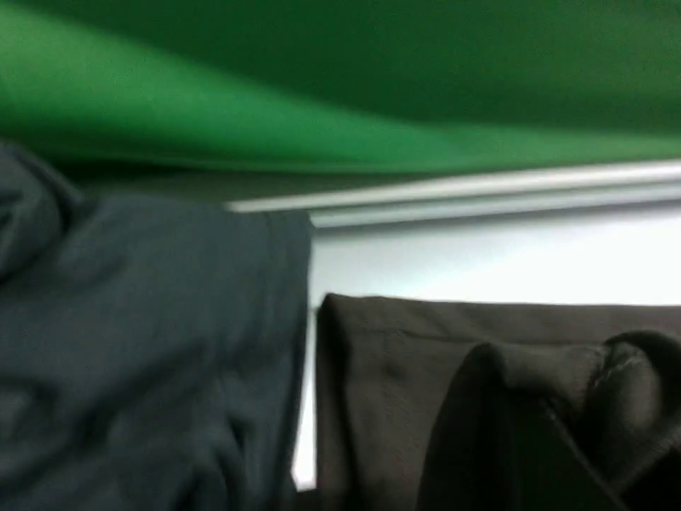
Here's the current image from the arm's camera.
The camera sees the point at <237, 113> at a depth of 21 cm.
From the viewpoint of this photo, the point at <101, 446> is 15 cm away.
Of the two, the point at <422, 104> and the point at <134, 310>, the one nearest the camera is the point at <134, 310>.
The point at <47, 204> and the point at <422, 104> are 13 cm apart.
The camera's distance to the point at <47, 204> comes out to 17 cm.
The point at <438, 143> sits 25 cm from the camera.
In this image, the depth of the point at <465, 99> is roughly 24 cm.
